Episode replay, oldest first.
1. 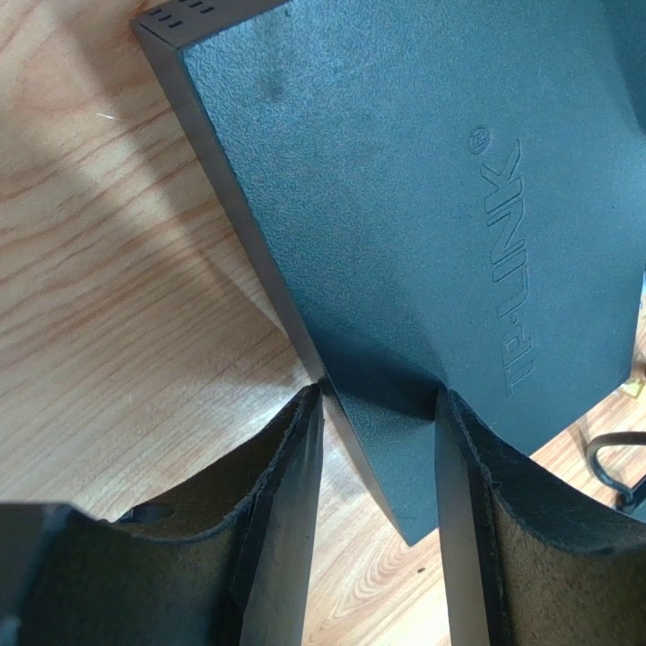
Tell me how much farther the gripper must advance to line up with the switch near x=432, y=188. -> 10mm
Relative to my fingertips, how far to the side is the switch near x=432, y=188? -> 10mm right
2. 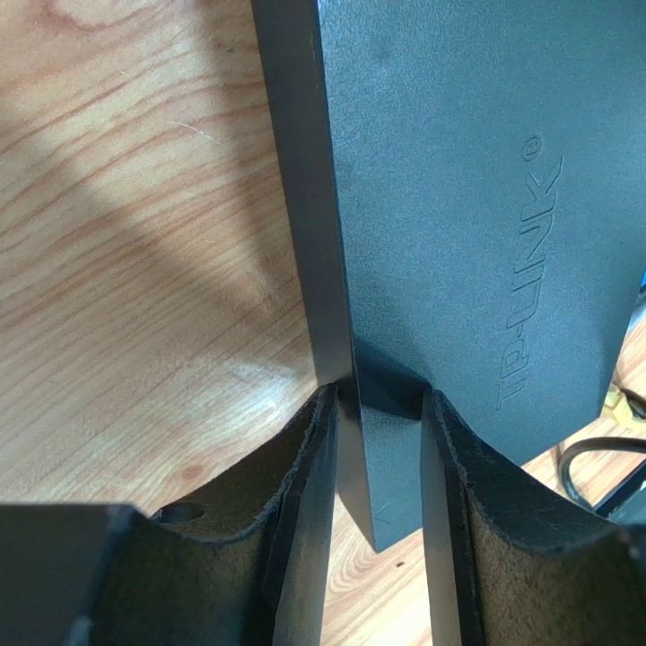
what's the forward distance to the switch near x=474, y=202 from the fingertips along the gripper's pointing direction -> 14mm
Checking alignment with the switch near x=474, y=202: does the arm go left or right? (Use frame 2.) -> right
